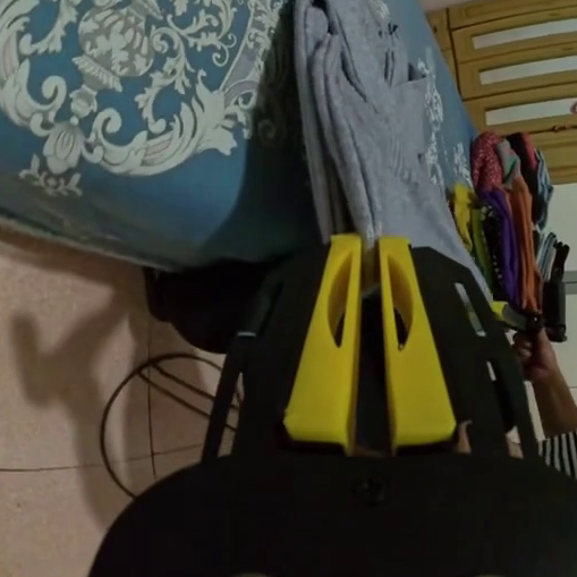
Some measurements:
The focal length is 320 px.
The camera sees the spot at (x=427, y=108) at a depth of 86.7 centimeters.
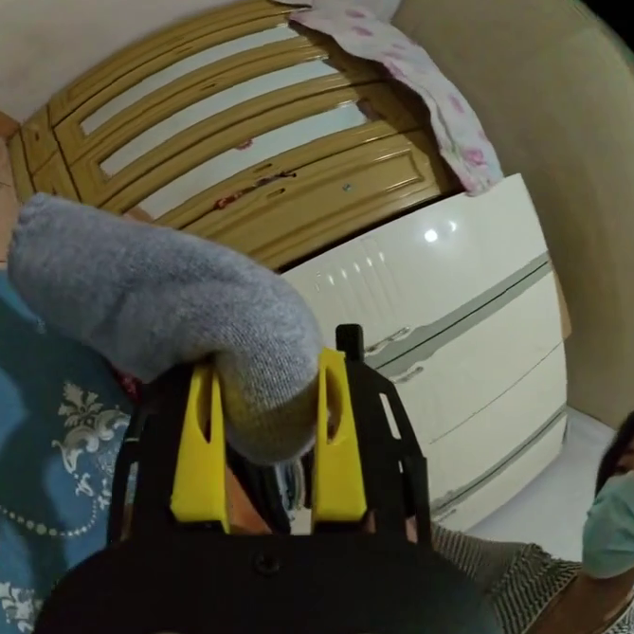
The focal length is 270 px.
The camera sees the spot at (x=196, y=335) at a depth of 8.8 centimeters.
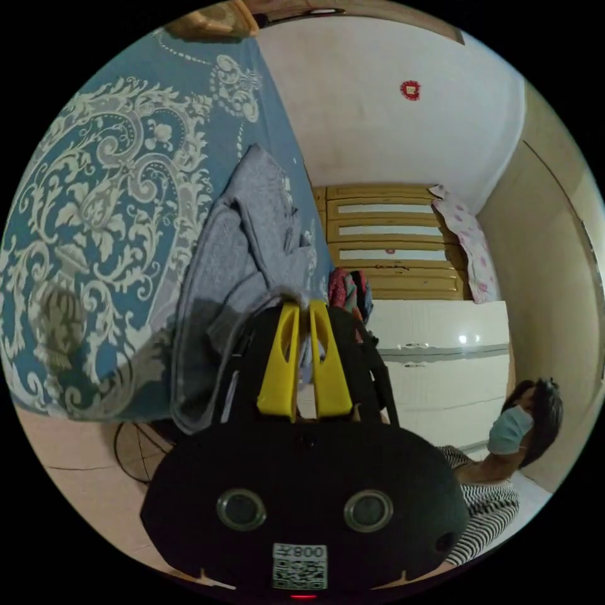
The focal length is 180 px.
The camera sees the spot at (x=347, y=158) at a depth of 210.9 centimeters.
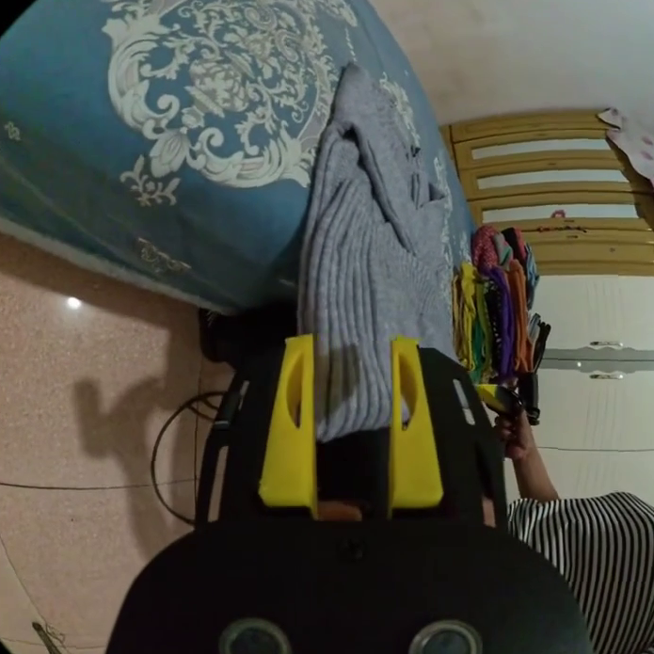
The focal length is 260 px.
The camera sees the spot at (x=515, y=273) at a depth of 88.9 centimeters.
